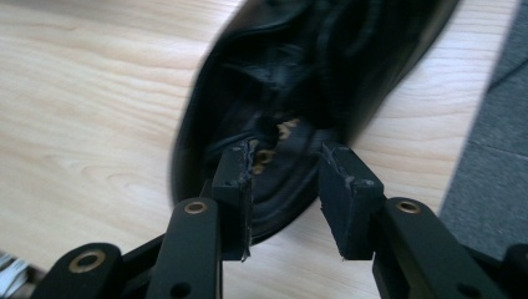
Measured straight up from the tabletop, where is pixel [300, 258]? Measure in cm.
0.0 cm
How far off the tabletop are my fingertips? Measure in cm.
9.7 cm
